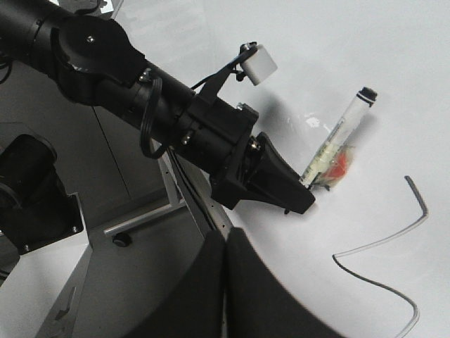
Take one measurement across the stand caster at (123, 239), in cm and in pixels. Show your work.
Physical size ≈ 7.3 cm
Edges: (112, 239), (131, 239)
Size in the image = 131 - 112 = 19 px
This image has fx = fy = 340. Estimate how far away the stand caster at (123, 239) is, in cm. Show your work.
Depth = focal length * physical size / size in the image = 340 * 7.3 / 19 = 130.6 cm
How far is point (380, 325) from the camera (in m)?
0.273
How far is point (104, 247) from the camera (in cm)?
139.7
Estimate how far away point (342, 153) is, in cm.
30.8
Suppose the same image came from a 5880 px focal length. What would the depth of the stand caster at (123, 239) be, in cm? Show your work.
Depth = focal length * physical size / size in the image = 5880 * 7.3 / 19 = 2259.2 cm
